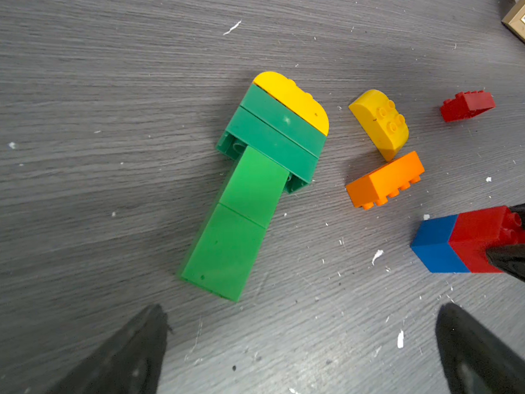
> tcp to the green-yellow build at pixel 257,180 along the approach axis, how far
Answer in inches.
3.2
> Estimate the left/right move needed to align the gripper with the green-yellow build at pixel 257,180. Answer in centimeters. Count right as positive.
-2.3
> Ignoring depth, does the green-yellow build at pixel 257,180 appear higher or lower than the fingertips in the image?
higher
